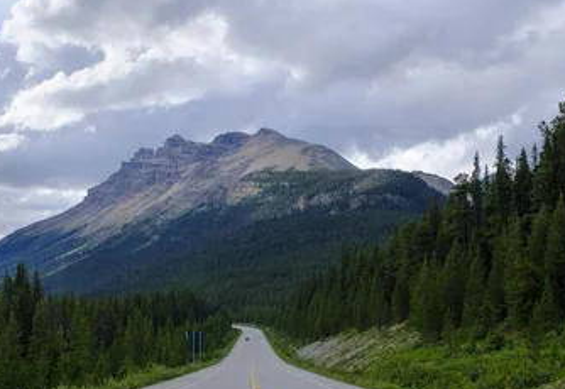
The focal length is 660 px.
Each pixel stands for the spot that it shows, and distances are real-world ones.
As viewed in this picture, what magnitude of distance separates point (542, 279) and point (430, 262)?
26101 mm

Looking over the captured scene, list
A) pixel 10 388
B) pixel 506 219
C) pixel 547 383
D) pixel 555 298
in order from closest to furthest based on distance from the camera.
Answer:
1. pixel 547 383
2. pixel 555 298
3. pixel 10 388
4. pixel 506 219

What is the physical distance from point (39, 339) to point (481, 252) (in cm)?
5077

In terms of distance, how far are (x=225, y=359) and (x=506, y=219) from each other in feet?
114

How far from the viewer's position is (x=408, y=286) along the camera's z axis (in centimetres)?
7324

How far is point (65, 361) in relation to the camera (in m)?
62.5

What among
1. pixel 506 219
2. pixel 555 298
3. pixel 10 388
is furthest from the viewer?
pixel 506 219

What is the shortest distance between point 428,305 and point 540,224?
1139 centimetres

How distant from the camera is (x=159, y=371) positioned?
45578 millimetres

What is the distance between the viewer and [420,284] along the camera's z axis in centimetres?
6154

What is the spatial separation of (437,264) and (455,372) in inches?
1396

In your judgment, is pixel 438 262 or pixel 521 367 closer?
pixel 521 367

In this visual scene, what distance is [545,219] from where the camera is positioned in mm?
49156

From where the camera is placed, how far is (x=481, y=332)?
47.9 meters

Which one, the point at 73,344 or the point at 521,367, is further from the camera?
the point at 73,344

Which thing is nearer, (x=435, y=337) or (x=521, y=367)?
(x=521, y=367)

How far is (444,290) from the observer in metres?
55.4

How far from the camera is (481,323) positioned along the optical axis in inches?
1919

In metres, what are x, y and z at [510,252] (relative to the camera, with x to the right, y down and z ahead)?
(17.23, 4.45, 49.91)

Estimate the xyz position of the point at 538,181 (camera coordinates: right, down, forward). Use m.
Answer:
(22.40, -1.04, 58.15)

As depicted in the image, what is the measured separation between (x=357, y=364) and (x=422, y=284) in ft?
31.1

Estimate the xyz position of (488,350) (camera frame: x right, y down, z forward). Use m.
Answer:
(13.06, 9.95, 41.35)

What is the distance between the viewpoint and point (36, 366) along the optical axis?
63397 mm
